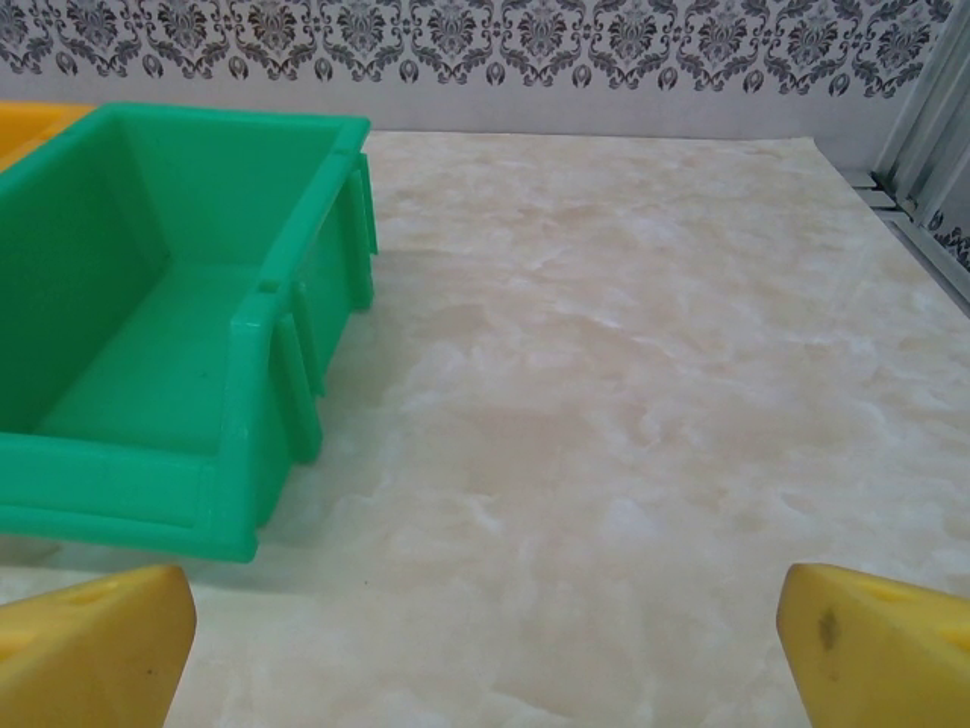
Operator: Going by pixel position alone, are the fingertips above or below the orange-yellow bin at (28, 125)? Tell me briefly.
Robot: In the frame, the fingertips are below the orange-yellow bin at (28, 125).
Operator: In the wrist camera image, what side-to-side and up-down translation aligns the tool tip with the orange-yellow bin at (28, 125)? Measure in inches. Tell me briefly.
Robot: Adjust 7.9 inches to the left and 2.2 inches up.
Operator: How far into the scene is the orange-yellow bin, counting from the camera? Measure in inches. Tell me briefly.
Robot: The orange-yellow bin sits about 10.2 inches away.
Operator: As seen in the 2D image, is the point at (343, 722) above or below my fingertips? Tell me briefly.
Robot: The point at (343, 722) appears below the fingertips in the 2D image.
